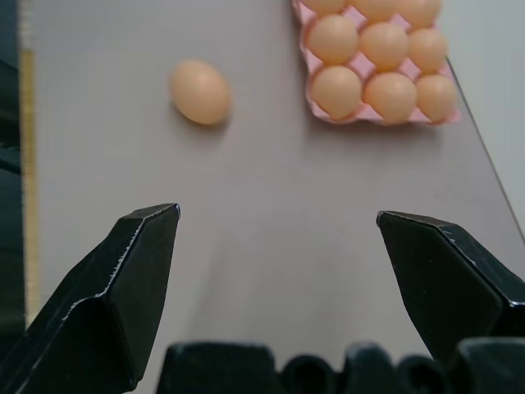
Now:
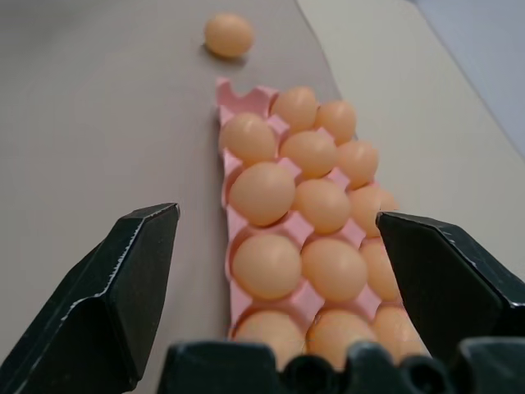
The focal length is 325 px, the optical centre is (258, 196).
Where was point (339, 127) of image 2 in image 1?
out of view
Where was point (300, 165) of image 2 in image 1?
out of view
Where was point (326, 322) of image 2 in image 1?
[376, 80]
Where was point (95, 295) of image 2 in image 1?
on the gripper
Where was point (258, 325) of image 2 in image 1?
[327, 74]
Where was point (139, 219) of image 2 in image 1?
on the gripper
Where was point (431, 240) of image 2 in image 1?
on the gripper
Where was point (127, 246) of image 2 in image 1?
on the gripper
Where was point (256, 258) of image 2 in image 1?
[323, 33]
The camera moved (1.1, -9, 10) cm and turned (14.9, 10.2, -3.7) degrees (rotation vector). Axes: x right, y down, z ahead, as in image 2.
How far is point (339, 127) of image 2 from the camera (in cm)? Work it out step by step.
In image 1: out of view, so can't triangulate
Estimated depth ≈ 28.9 cm
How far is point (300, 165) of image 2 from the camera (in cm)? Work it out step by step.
In image 1: out of view, so can't triangulate
Estimated depth ≈ 24.2 cm
